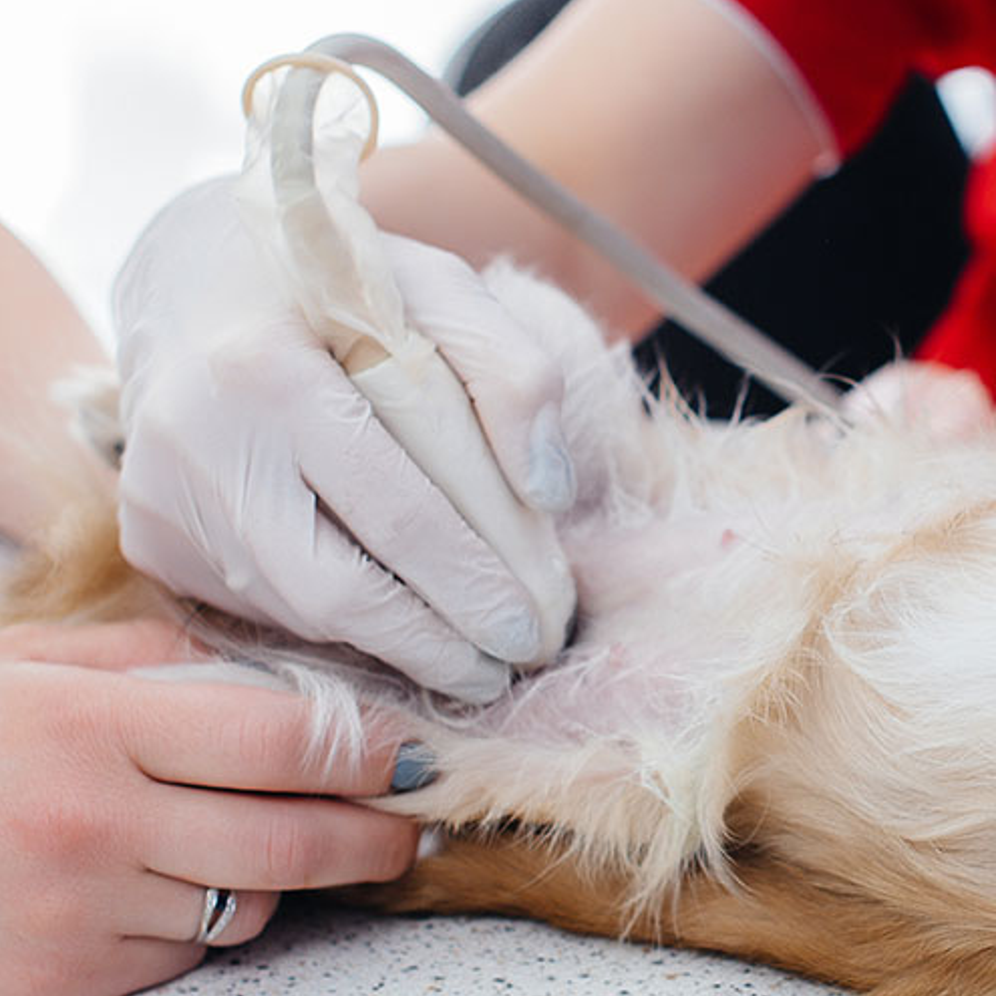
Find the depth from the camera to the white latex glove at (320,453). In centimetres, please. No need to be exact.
about 46 centimetres
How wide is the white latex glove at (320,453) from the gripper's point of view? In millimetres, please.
about 95 millimetres
